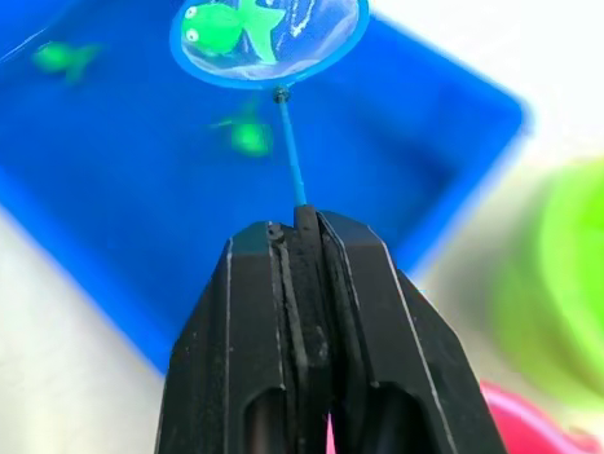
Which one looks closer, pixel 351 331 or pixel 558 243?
pixel 351 331

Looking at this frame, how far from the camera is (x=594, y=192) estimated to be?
0.216 m

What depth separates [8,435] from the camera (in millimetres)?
243

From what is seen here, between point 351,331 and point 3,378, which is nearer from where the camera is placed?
point 351,331

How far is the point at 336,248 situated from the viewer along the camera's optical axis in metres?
0.074

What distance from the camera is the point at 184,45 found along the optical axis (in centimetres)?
19.3

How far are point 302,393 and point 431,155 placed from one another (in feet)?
0.752

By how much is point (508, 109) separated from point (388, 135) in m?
0.068

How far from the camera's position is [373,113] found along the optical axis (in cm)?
28.4

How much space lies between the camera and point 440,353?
0.062 m

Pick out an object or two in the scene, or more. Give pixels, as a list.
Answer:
- net (269, 23)

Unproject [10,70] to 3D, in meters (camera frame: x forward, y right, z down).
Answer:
(0.301, -0.182, -0.098)

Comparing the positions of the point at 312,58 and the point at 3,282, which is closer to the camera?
the point at 312,58

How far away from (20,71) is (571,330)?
0.325 m

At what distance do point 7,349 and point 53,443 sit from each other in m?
0.057

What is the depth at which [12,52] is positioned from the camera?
29.7 centimetres

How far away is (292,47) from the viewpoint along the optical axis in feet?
0.630

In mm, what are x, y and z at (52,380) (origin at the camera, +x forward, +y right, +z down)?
(252, -130, 80)
